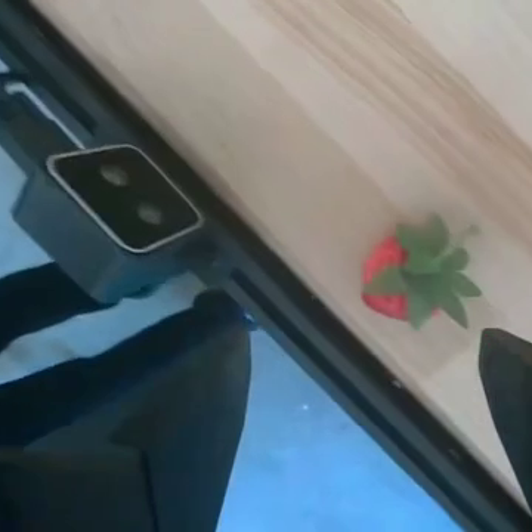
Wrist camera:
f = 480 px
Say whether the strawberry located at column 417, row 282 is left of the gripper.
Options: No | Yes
No
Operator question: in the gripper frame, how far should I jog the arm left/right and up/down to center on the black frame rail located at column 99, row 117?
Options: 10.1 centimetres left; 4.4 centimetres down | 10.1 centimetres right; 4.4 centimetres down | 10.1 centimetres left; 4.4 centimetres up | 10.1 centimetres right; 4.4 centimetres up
10.1 centimetres left; 4.4 centimetres up
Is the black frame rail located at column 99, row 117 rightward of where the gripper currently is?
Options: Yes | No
No
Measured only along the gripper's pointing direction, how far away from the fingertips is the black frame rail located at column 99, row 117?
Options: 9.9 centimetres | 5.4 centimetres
9.9 centimetres
